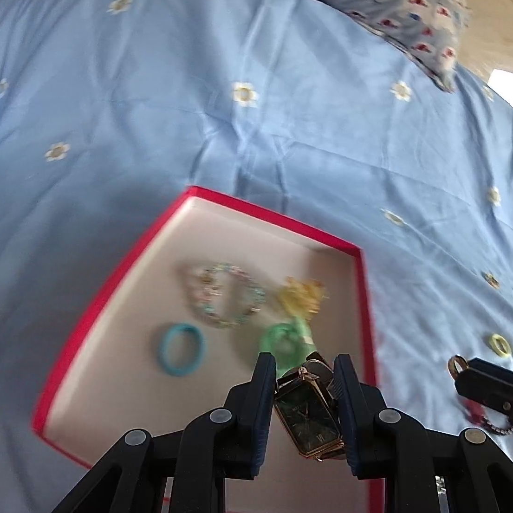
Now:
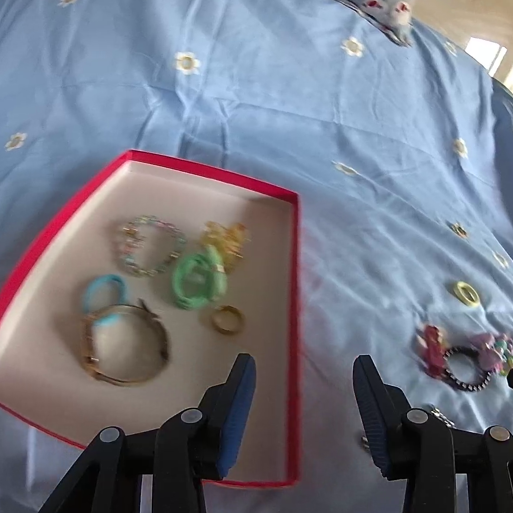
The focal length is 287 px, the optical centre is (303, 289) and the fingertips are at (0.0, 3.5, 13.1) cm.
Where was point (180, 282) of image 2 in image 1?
[269, 348]
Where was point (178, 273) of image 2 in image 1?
[267, 339]
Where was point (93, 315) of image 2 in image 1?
[172, 366]
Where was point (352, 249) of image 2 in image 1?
[406, 303]
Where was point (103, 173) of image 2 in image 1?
[169, 209]
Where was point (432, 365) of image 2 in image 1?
[474, 414]
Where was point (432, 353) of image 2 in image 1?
[473, 402]
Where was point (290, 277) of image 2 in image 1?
[362, 334]
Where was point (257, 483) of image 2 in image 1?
out of view
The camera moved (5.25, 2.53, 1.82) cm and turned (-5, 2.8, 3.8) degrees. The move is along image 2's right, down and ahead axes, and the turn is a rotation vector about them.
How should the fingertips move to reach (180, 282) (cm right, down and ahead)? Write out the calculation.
In image 1: (269, 348)
Lens distortion: too large to triangulate
Depth ≈ 19.8 cm
Right of the camera ≈ -9.1 cm
Down from the camera ≈ -0.5 cm
From the fingertips = (right, down, depth) - fingertips = (-9.1, -0.5, 19.8) - (0.0, 3.5, 13.1) = (-9.1, -4.0, 6.7) cm
Between the fingers? no
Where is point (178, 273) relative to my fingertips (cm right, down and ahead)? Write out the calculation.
In image 1: (267, 339)
Lens distortion: too large to triangulate
Depth ≈ 20.0 cm
Right of the camera ≈ -9.4 cm
Down from the camera ≈ -1.2 cm
From the fingertips = (right, down, depth) - fingertips = (-9.4, -1.2, 20.0) - (0.0, 3.5, 13.1) = (-9.4, -4.7, 6.9) cm
Between the fingers? no
